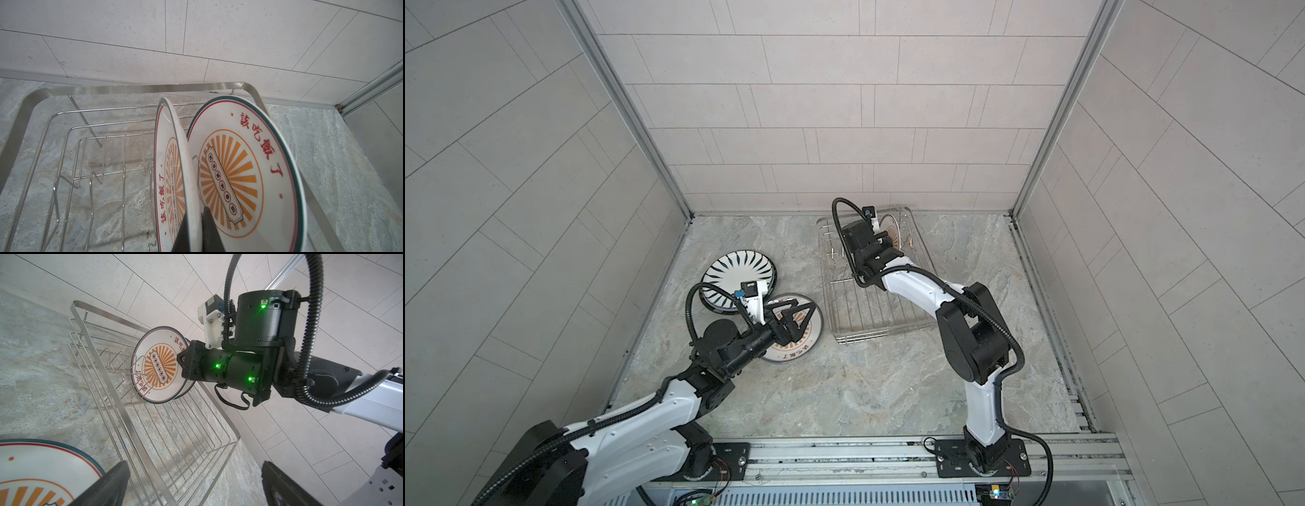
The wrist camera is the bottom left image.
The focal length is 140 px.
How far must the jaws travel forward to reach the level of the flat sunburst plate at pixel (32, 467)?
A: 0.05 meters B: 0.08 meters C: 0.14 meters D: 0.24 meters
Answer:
A: 0.05 meters
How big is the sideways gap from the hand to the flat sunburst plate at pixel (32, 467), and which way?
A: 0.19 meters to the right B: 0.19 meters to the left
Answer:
B: 0.19 meters to the left
